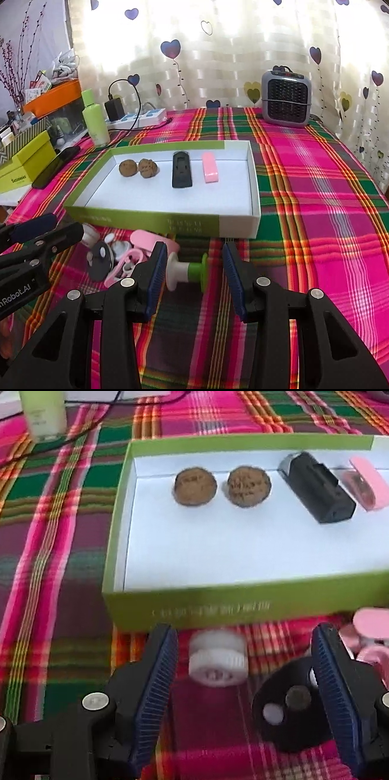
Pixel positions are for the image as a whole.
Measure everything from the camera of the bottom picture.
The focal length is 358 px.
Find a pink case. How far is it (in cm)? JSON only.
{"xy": [369, 481], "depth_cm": 25.4}
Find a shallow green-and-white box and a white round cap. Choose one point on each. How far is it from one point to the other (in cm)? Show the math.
Shallow green-and-white box: pixel (279, 596), depth ~ 17.3 cm
White round cap: pixel (216, 657), depth ~ 14.8 cm
Offset in the image plane ~ 3.7 cm
Depth offset = 17.3 - 14.8 = 2.5 cm
Total distance = sqrt(offset in the image plane**2 + depth offset**2) = sqrt(3.7**2 + 2.5**2) = 4.5 cm
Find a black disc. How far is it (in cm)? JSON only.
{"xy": [285, 712], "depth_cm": 14.2}
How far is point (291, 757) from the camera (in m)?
0.14
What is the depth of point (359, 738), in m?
0.07
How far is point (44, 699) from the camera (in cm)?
14.8
